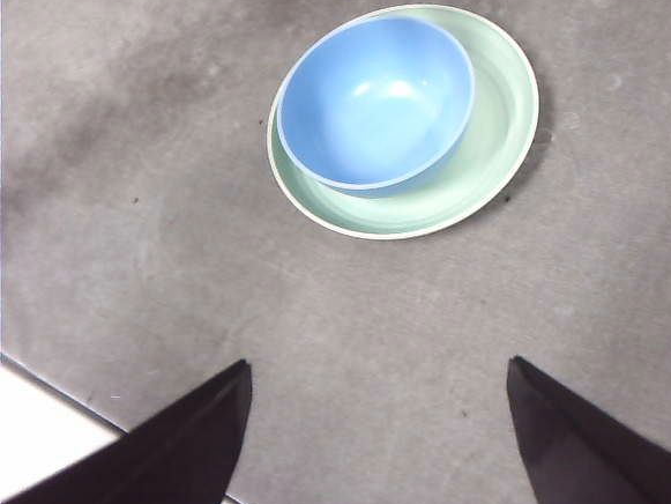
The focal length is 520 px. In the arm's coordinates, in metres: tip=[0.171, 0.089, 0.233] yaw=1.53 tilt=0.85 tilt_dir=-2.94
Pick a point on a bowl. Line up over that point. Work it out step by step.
Bowl: pixel (377, 102)
Where the gripper would land: (472, 450)
Error right in the picture ~ -0.057 m
Error up in the picture ~ 0.260 m
Picture right, in the arm's axes = (cos(yaw), sin(yaw)) = (cos(1.53), sin(1.53)) = (0.041, 0.999)
Picture up, in the arm's axes = (-sin(yaw), cos(yaw)) = (-0.999, 0.041)
Move = error right * picture right + error up * picture up = -0.057 * (0.041, 0.999) + 0.260 * (-0.999, 0.041) = (-0.262, -0.046) m
Goal = tip + move = (0.171, 0.089) + (-0.262, -0.046) = (-0.091, 0.043) m
Distance to move = sqrt((-0.262)**2 + (-0.046)**2) = 0.266 m
Lined up already (within 0.02 m)? 0.266 >= 0.02, so no
